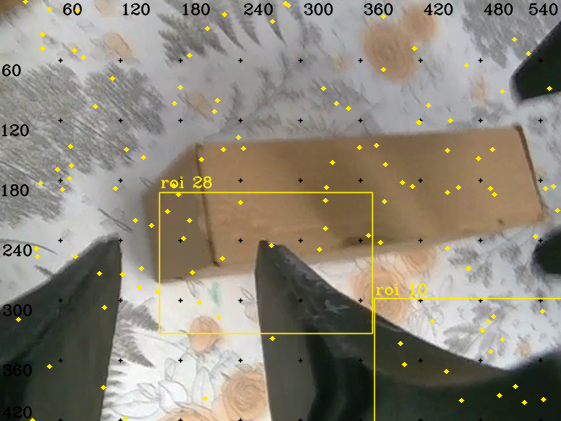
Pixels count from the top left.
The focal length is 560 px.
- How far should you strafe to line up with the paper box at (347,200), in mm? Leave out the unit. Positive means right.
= 66
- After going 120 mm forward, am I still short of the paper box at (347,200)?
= no
